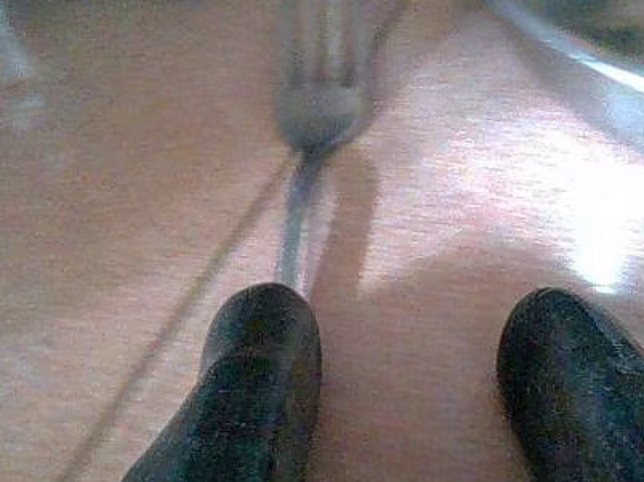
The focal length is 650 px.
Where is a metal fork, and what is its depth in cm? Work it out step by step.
Pixel: (324, 85)
Endpoints: (277, 100), (367, 100)
Span in pixels = 367 - 277 = 90 px
Real span ~ 2.1 cm
Distance = focal length * real span / span in pixels = 650 * 2.1 / 90 = 15.2 cm
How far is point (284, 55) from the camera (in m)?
0.157
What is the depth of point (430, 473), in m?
0.088
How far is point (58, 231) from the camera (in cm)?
12.9
